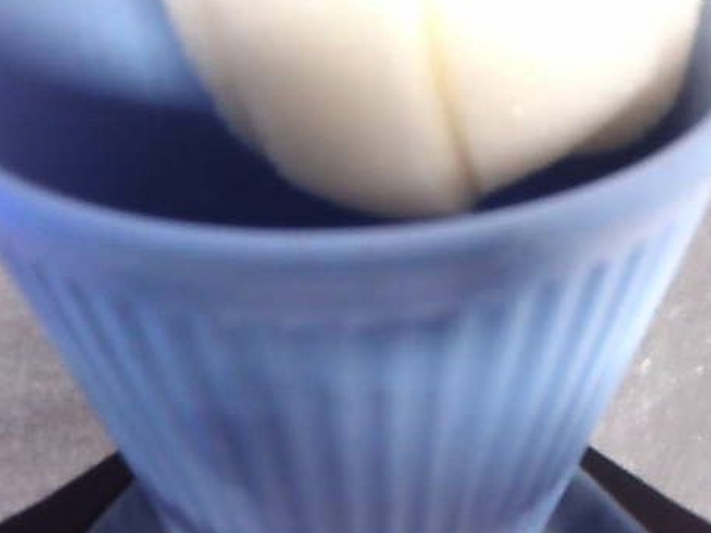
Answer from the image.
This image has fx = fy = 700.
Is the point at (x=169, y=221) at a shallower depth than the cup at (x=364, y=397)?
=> Nope.
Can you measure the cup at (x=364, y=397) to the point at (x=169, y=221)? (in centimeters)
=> 5.9
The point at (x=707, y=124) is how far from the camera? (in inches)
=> 2.5
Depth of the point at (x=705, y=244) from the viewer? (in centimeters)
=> 44.8
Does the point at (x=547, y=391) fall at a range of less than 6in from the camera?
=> Yep.
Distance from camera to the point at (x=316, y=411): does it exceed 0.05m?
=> Yep.
